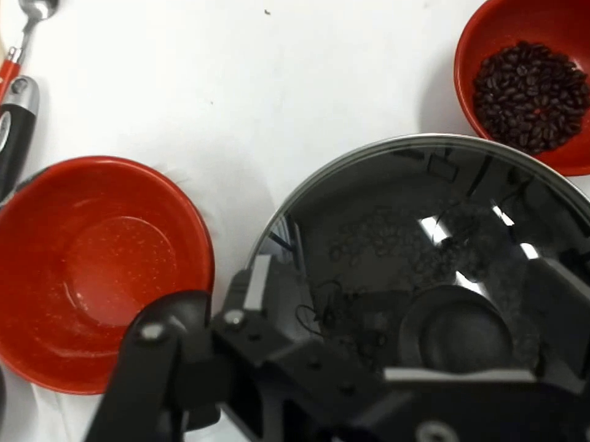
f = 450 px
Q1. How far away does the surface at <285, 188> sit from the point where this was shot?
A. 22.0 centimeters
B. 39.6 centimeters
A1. B

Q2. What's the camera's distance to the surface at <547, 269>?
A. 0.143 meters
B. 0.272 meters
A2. A

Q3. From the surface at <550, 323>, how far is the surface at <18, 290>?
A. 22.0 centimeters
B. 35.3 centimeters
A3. B

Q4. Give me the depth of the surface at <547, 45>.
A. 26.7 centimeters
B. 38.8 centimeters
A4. B

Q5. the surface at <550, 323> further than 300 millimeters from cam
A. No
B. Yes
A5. A

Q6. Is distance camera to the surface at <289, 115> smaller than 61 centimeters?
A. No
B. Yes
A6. B

